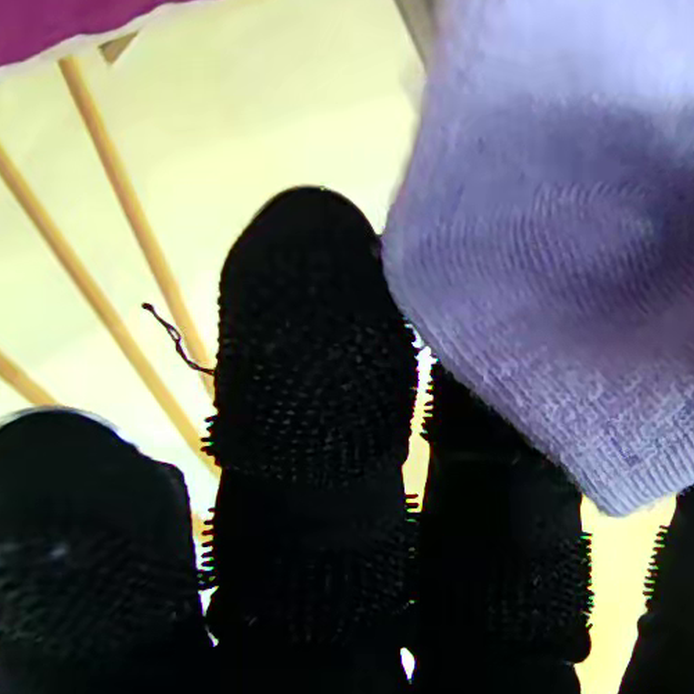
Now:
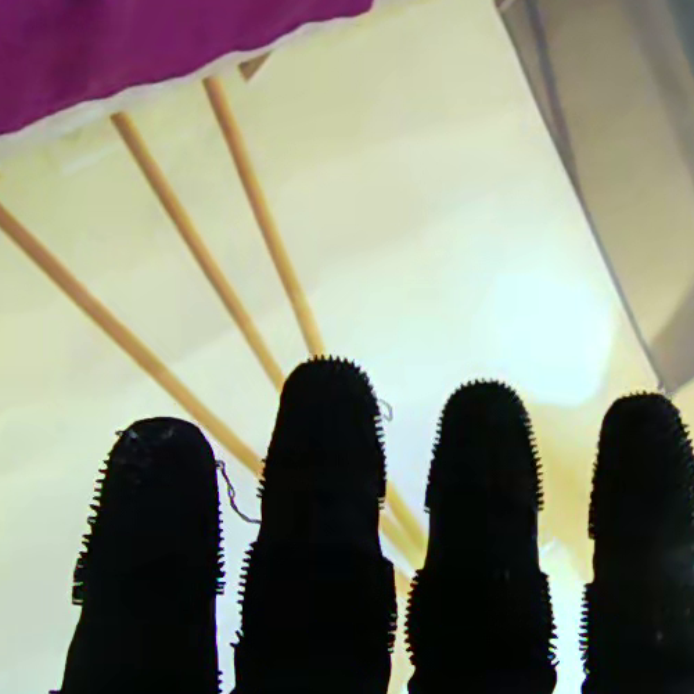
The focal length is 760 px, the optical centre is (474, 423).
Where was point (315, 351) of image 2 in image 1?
[195, 351]
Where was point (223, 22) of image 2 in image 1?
[55, 5]
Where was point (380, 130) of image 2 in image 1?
[261, 117]
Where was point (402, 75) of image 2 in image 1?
[284, 58]
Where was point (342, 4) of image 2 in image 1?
out of view
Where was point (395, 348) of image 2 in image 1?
hidden
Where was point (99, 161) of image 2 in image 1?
out of view
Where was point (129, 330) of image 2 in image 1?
out of view
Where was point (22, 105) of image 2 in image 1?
out of view
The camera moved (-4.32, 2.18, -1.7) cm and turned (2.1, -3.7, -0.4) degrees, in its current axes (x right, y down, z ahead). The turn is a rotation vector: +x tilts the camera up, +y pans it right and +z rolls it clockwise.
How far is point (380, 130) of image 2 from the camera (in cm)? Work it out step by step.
Same point in image 1: (261, 117)
Lens distortion: small
Without the rotation = (261, 117) rotated by (-2.1, 3.7, 0.4) degrees = (318, 152)
Disparity in x = 318 - 380 = -62 px
Pixels from centre = 318 - 474 = -156 px
Depth = (focal length * move right - pixels from centre * move ahead) / disparity = (760 * (-4.32) - (-156) * (-1.7)) / (-62) = (-3283.2 - 265.2) / (-62) = -3548.4 / (-62) = 57.2 cm
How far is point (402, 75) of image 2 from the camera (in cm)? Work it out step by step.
Same point in image 1: (284, 58)
Lens distortion: small
Without the rotation = (284, 58) rotated by (-2.1, 3.7, 0.4) degrees = (340, 95)
Disparity in x = 340 - 402 = -62 px
Pixels from centre = 340 - 474 = -134 px
Depth = (focal length * move right - pixels from centre * move ahead) / disparity = (760 * (-4.32) - (-134) * (-1.7)) / (-62) = (-3283.2 - 227.8) / (-62) = -3511 / (-62) = 56.6 cm
